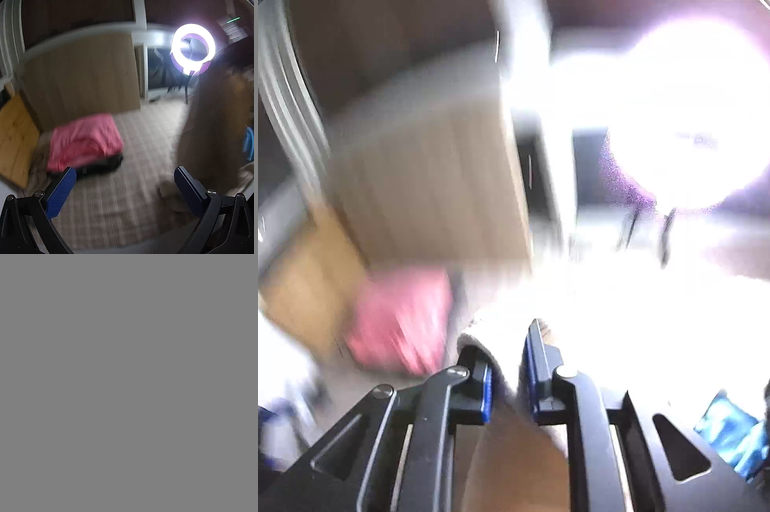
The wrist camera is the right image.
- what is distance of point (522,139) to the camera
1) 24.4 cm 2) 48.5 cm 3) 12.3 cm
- 2)
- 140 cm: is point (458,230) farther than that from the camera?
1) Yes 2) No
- 2)
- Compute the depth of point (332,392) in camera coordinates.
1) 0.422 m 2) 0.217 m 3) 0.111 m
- 1)
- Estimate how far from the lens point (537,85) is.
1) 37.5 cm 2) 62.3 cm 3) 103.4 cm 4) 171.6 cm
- 1)
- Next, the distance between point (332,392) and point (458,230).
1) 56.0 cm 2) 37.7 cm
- 1)
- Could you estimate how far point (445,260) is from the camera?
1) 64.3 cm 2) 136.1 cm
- 1)
